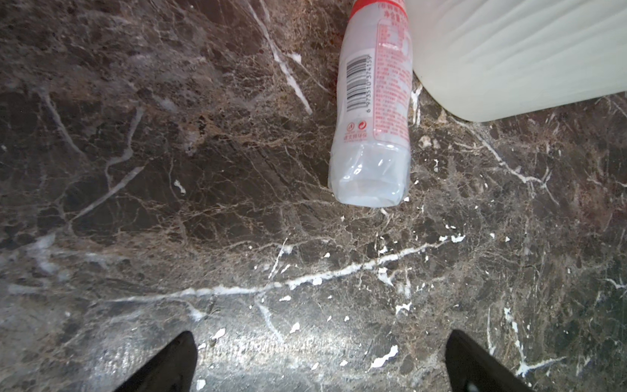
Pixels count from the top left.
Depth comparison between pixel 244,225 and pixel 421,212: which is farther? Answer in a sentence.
Of the two, pixel 244,225 and pixel 421,212, the farther is pixel 421,212.
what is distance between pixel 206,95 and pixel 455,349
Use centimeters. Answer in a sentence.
As the crow flies, pixel 206,95 to pixel 455,349 is 19.0 cm.
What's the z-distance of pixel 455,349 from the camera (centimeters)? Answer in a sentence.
The range from the camera to pixel 455,349 is 8.9 cm.
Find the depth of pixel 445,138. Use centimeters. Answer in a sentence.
From the lens, pixel 445,138 is about 26.1 cm away.
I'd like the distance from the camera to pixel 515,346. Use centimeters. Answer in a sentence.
The distance from the camera to pixel 515,346 is 29.5 cm.
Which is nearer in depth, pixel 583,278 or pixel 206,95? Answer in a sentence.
Of pixel 583,278 and pixel 206,95, nearest the camera position is pixel 206,95.
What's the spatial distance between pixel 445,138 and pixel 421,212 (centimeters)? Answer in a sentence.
Taking depth into account, pixel 445,138 and pixel 421,212 are 7.9 cm apart.
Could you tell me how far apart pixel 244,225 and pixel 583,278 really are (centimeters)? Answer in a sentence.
A string stretched from pixel 244,225 to pixel 583,278 would measure 49.0 cm.
